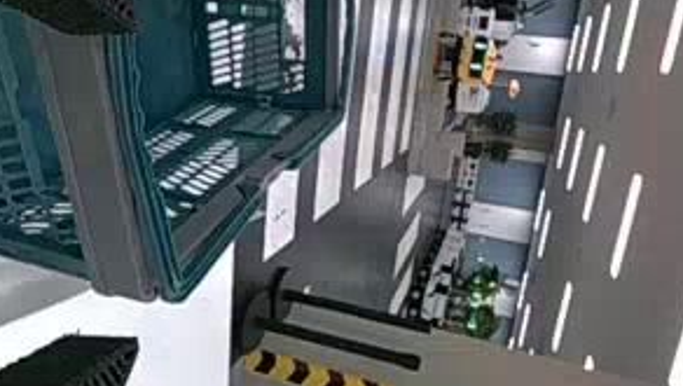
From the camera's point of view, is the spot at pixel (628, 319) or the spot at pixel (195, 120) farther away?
spot at pixel (628, 319)

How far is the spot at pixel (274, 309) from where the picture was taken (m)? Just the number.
2.88

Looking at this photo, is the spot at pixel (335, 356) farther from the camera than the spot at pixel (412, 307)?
no

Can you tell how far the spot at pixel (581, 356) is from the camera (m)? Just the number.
6.84

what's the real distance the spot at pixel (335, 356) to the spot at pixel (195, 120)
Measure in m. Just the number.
2.42

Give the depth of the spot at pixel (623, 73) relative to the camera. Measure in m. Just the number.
7.38

